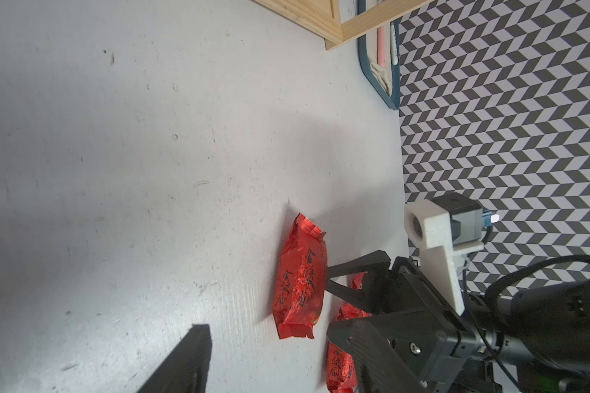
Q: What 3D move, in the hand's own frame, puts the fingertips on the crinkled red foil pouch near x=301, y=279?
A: 2.8 cm to the right, 7.4 cm down and 9.8 cm forward
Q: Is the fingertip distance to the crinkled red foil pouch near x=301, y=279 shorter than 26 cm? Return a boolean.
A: true
